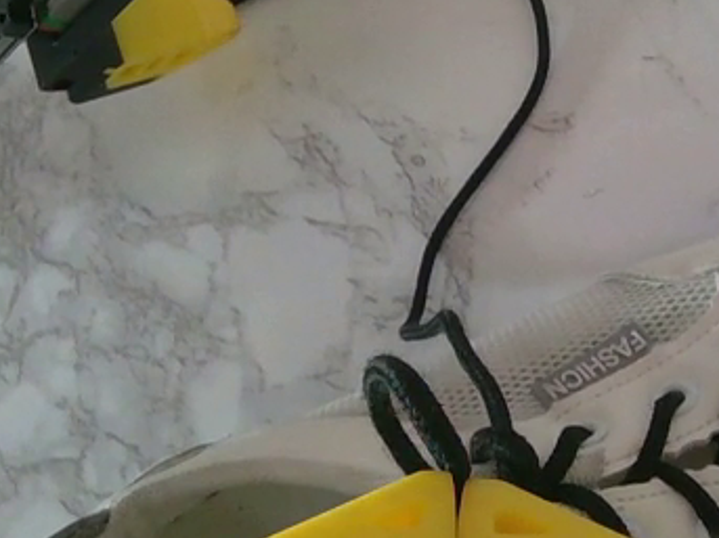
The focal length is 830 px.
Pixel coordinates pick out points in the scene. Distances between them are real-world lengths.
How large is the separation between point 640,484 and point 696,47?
15.2 centimetres

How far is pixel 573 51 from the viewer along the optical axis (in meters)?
0.254

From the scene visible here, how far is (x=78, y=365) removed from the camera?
28.7 cm

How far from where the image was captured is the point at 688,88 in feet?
0.770

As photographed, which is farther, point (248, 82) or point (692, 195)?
point (248, 82)

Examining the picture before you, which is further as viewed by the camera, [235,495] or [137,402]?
[137,402]

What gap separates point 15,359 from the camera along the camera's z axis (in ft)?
0.982

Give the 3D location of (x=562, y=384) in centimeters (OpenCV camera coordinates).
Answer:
(4.1, 2.3, 16.6)

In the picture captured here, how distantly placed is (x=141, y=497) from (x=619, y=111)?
167 millimetres

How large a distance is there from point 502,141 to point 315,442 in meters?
0.123

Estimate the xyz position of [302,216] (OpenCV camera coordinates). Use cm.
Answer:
(-1.8, -1.7, 27.3)

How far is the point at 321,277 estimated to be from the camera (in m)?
0.262

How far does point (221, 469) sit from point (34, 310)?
0.522ft

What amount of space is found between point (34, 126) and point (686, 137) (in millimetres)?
250

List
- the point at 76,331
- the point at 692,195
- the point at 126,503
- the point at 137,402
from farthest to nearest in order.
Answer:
1. the point at 76,331
2. the point at 137,402
3. the point at 692,195
4. the point at 126,503

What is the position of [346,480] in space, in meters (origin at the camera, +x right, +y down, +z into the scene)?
(-0.002, 0.040, 0.160)

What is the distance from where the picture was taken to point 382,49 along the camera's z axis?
28.5cm

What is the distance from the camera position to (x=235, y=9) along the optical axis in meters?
0.321

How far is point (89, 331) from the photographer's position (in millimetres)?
291

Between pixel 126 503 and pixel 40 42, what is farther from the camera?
pixel 40 42

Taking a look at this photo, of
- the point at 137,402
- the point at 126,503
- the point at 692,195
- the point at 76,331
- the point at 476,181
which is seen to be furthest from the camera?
the point at 76,331

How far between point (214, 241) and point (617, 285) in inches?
5.82

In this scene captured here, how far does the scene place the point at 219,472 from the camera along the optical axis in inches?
6.80
